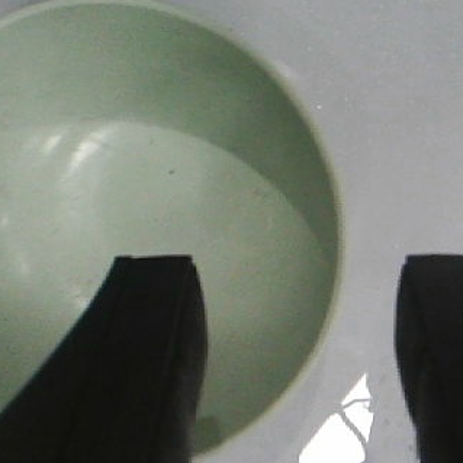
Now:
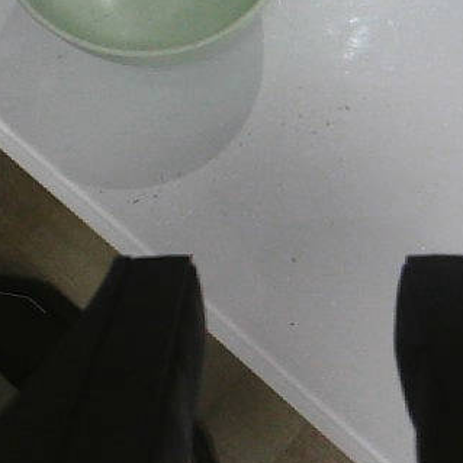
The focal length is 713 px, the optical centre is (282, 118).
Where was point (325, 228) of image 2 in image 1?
out of view
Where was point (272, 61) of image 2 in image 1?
[337, 322]
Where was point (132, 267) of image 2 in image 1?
on the gripper
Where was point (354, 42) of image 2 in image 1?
out of view
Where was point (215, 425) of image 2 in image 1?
hidden
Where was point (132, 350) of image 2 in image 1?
on the gripper
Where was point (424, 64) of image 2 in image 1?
out of view
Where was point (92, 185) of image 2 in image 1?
out of view
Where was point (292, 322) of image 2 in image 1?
out of view
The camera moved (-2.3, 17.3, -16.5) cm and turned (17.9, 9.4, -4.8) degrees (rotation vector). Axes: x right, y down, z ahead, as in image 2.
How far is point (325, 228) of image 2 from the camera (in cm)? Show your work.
In image 1: out of view, so can't triangulate
Depth ~ 35.0 cm
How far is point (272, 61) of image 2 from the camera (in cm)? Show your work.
In image 1: (337, 322)
Lens distortion: small
Corrected for the turn = (337, 322) rotated by (-17.9, -9.4, 4.8) degrees = (188, 597)
Disparity in y = 597 - 61 = 536 px
Pixels from centre = 597 - 118 = 479 px
Depth = (focal length * move down - pixels from centre * move ahead) / disparity = (713 * 17.3 - 479 * (-16.5)) / 536 = (12334.9 - (-7903.5)) / 536 = 20238.4 / 536 = 37.8 cm
